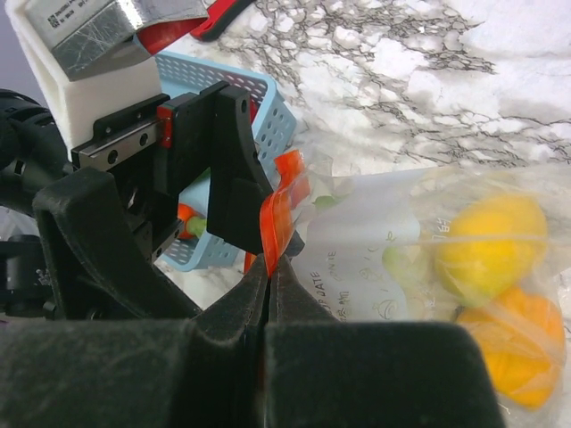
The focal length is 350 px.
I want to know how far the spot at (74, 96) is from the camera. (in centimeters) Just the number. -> 11.9
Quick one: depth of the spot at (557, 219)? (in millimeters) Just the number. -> 290
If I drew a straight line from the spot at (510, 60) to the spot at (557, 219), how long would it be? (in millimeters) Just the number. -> 156
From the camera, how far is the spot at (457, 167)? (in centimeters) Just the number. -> 33.1
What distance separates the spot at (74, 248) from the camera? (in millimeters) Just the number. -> 102
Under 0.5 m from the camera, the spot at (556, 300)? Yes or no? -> yes
